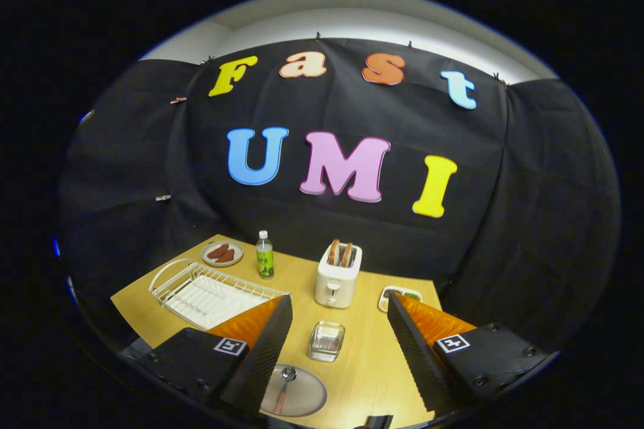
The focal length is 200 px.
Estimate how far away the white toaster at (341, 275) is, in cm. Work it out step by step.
True size ≈ 10.8 cm
Opposite edges: (318, 270), (356, 279)
Size in pixels = √((356 − 318)² + (279 − 270)²) = 39 px
Depth = focal length × true size / size in pixels = 200 × 10.8 / 39 = 55.4 cm
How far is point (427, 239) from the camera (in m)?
0.84
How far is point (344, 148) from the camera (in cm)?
74.3
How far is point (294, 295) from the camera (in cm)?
60.2
